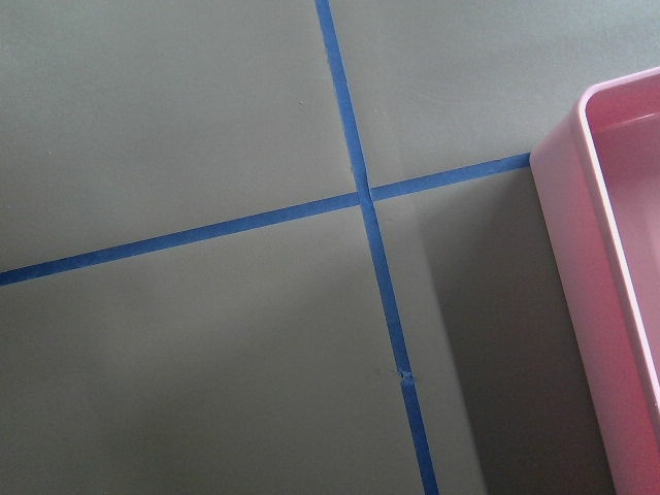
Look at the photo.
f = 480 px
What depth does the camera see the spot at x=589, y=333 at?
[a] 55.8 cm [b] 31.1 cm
[b]
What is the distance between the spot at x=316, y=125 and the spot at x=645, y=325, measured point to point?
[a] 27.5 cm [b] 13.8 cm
[a]
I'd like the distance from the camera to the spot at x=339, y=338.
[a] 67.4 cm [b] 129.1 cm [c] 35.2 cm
[c]
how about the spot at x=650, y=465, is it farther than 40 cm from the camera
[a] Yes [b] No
[b]
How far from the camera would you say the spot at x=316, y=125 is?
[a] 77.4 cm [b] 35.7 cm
[b]
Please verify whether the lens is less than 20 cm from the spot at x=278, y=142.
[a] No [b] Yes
[a]
